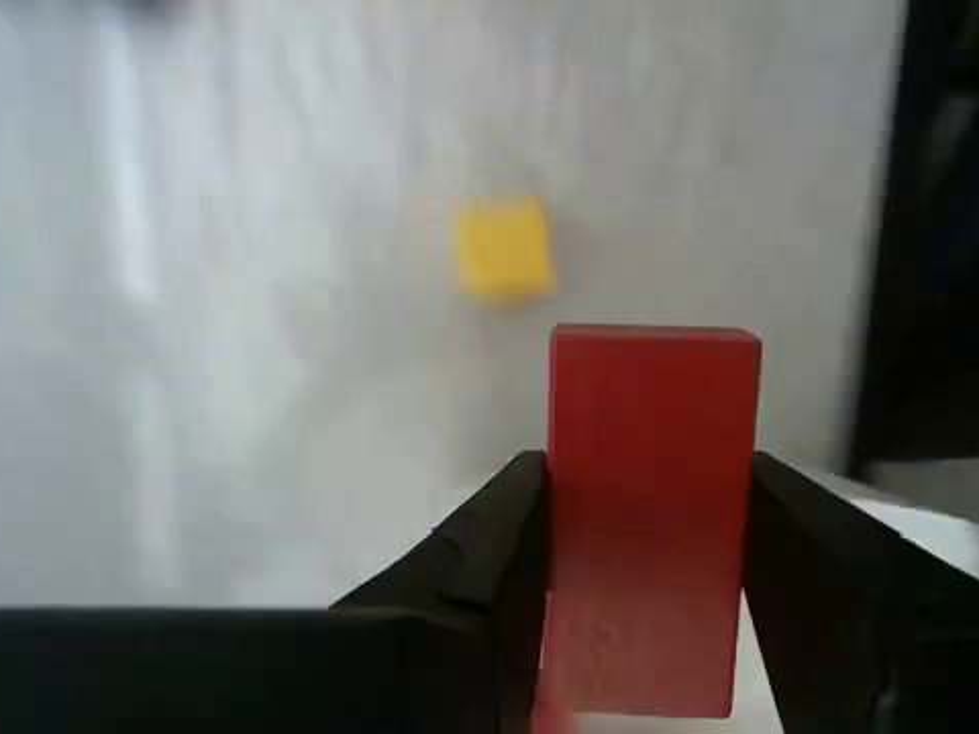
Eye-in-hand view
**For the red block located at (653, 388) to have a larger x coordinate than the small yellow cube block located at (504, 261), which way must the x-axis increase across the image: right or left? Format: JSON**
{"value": "right"}

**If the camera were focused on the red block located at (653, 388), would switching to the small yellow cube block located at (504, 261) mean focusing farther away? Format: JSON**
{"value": "yes"}

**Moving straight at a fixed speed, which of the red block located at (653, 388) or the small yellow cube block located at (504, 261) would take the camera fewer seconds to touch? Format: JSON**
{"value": "the red block"}

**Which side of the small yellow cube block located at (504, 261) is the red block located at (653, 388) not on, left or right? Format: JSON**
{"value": "left"}

